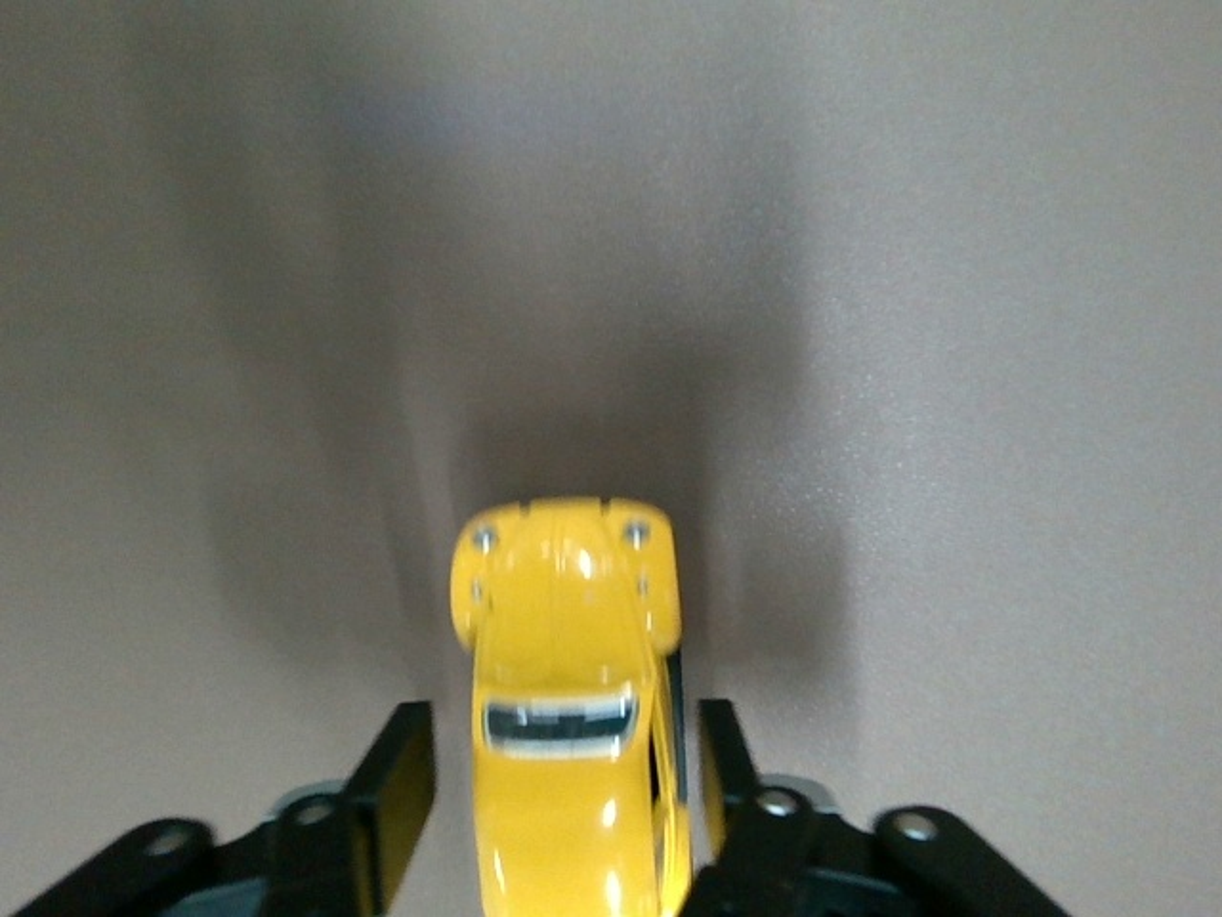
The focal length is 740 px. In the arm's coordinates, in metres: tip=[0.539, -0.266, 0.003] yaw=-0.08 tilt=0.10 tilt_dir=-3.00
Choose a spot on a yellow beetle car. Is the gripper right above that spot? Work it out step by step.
Yellow beetle car: pixel (562, 583)
Where the gripper would land: (567, 730)
Gap right in the picture ~ 0.004 m
Gap up in the picture ~ 0.040 m
Picture right, in the arm's axes = (cos(yaw), sin(yaw)) = (cos(-0.08), sin(-0.08)) = (0.997, -0.080)
Picture up, in the arm's axes = (-sin(yaw), cos(yaw)) = (0.080, 0.997)
Move = gap right * picture right + gap up * picture up = 0.004 * (0.997, -0.080) + 0.040 * (0.080, 0.997) = (0.007, 0.040) m
Goal = tip + move = (0.539, -0.266) + (0.007, 0.040) = (0.546, -0.226) m
Length of the move = sqrt(0.007**2 + 0.040**2) = 0.041 m
Lined up (within 0.02 m)? 0.041 >= 0.02, so no
